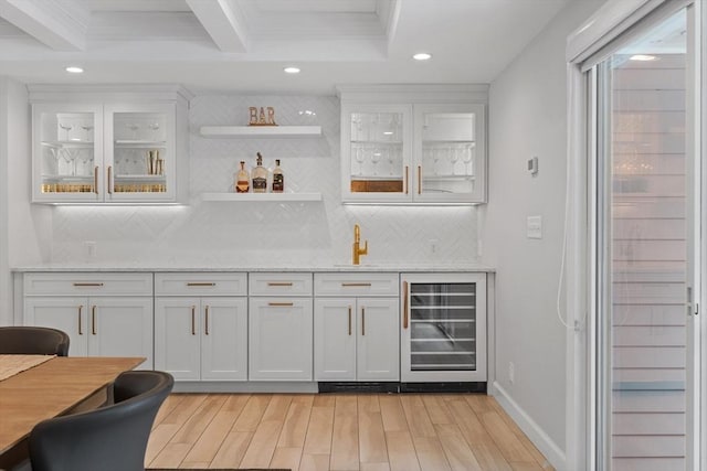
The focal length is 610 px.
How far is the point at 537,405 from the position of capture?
3.61 m

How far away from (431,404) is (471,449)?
0.91 meters

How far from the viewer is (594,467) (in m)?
2.96

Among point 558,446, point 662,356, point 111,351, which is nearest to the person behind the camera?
point 662,356

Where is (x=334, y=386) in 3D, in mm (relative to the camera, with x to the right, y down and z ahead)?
(-149, 1164, 4699)

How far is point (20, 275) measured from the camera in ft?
15.2

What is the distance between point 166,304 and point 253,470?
186 centimetres

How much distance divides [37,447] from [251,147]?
3900mm

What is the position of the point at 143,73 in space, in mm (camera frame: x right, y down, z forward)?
(-1525, -1177, 4430)

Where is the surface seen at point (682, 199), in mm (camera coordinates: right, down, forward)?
(1176, -130, 2188)

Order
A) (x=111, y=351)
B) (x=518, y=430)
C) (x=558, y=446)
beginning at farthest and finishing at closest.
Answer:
(x=111, y=351)
(x=518, y=430)
(x=558, y=446)

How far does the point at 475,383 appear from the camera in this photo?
470 centimetres

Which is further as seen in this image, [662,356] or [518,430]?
[518,430]

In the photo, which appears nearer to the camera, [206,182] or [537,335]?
[537,335]

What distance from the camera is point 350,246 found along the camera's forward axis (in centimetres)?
525

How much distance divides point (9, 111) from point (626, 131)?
4250mm

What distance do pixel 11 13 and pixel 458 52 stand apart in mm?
2606

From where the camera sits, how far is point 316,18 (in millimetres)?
4062

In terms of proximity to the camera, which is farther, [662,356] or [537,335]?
[537,335]

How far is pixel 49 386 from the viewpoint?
2049 mm

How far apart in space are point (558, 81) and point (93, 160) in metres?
3.55

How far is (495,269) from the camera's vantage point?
459 cm

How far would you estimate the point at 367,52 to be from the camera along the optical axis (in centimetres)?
408
